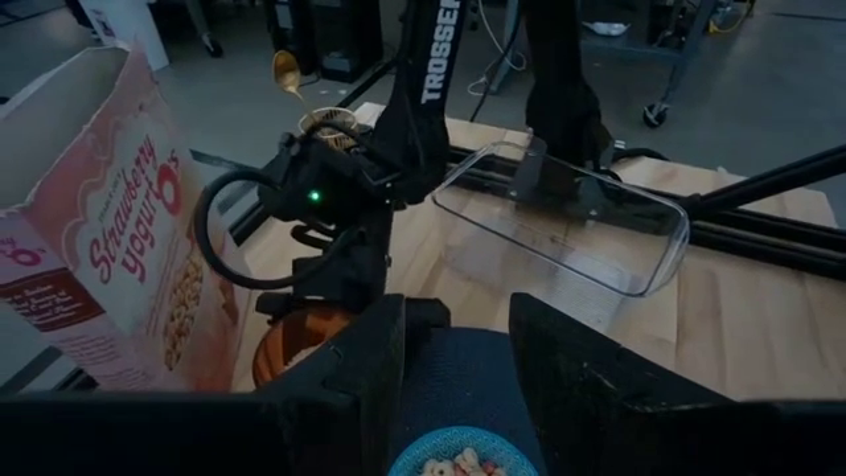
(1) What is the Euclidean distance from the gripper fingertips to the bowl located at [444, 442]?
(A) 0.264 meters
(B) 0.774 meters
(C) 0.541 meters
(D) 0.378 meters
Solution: (A) 0.264 meters
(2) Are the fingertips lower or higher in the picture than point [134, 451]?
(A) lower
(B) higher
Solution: (B) higher
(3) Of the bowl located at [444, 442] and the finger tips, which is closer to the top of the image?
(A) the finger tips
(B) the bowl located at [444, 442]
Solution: (A) the finger tips
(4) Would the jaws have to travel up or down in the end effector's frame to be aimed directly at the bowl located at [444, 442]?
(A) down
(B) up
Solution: (A) down
